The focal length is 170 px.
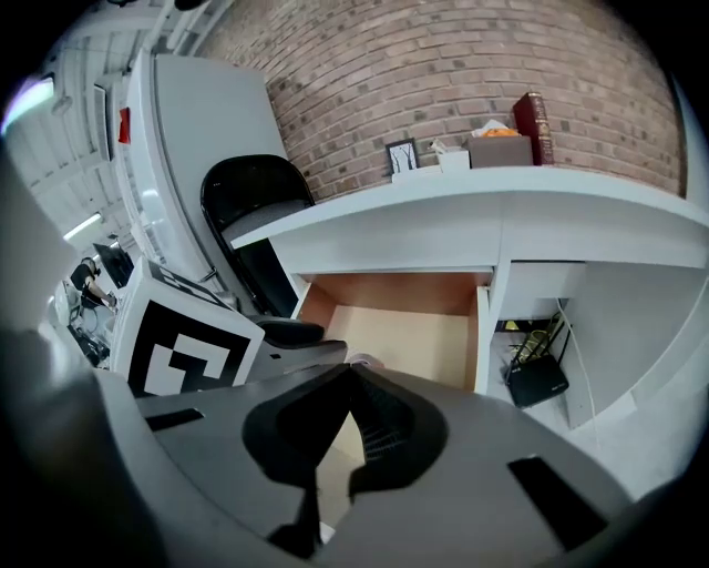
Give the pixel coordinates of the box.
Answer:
(494,148)

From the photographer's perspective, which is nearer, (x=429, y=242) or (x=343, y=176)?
(x=429, y=242)

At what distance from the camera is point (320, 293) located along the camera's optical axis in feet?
1.106

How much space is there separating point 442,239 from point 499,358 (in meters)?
0.816

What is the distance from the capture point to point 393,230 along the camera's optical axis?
16.7 centimetres

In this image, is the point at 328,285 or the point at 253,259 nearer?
the point at 328,285

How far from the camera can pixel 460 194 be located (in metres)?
0.121

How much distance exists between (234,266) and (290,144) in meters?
0.664

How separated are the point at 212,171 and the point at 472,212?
59.8 centimetres

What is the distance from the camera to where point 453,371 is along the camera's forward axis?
0.217 meters

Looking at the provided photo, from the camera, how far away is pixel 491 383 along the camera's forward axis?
51.3 centimetres

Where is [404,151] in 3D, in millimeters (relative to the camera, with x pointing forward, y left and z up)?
(508, -188, 469)

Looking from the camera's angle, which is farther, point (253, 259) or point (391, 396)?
point (253, 259)

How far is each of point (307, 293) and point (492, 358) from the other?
83.9 cm

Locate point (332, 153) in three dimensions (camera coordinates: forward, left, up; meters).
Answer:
(0.627, 0.087, 0.552)

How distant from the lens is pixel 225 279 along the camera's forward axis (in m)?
0.435

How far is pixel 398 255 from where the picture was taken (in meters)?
0.183

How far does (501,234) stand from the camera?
12.2 cm
